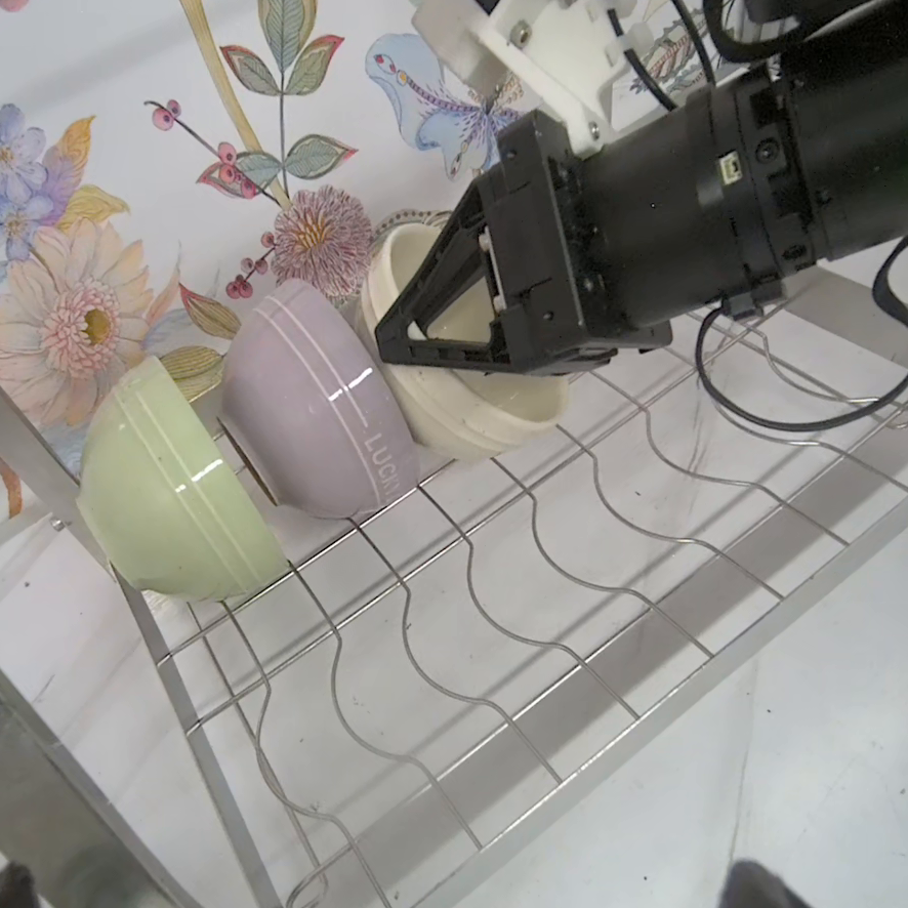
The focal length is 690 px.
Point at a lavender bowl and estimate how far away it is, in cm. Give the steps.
Location: (313, 416)
Endpoints: (247, 319), (378, 507)
Size in pixels = √((378 - 247)² + (507 - 319)²) = 229 px
Actual size ≈ 10.0 cm
Depth = focal length · actual size / size in pixels = 690 · 10.0 / 229 = 30.1 cm
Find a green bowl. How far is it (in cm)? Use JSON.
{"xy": [176, 523], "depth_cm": 28.7}
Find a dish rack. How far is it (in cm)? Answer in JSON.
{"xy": [484, 634], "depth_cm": 34.7}
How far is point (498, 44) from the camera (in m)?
0.230
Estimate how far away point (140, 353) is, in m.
0.513
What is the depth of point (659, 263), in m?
0.210
